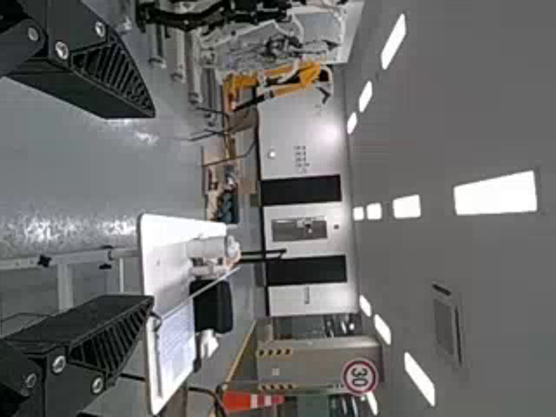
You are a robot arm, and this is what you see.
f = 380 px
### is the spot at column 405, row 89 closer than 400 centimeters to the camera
no

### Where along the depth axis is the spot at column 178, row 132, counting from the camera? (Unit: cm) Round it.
377 centimeters

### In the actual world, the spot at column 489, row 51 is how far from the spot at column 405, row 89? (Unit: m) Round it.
1.98 meters

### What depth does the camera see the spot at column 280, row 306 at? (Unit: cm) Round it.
752 centimeters

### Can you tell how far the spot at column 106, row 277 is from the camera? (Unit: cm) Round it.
224 centimeters

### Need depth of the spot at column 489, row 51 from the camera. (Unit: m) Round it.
2.81 meters

